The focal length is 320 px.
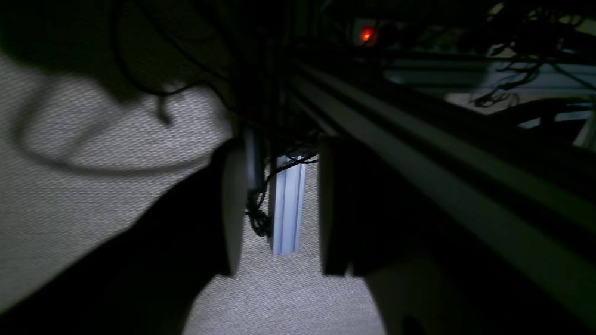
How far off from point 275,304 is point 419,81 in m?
0.638

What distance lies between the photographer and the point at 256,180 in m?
0.652

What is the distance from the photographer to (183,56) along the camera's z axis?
0.566m

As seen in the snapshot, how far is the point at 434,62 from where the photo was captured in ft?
1.985

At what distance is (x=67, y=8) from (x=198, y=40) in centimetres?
20.1

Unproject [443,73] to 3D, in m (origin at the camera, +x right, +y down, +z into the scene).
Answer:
(0.270, -0.175, 0.616)

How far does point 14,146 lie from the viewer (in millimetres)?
564

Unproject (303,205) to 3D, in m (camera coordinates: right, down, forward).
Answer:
(0.013, 0.085, 0.721)

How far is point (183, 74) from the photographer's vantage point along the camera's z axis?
1.895ft

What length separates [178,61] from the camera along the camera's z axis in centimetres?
56.7

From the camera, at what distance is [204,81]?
0.589 metres

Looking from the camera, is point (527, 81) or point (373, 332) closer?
point (527, 81)

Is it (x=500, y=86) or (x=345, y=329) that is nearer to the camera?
(x=500, y=86)

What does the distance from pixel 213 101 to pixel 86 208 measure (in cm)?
33.8

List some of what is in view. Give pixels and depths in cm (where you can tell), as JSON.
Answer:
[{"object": "long rail", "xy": [440, 162]}, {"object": "aluminium frame post", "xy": [286, 204], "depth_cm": 65.5}]

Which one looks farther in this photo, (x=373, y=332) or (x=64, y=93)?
(x=373, y=332)

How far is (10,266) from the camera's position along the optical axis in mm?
648

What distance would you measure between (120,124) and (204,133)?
14.8 cm
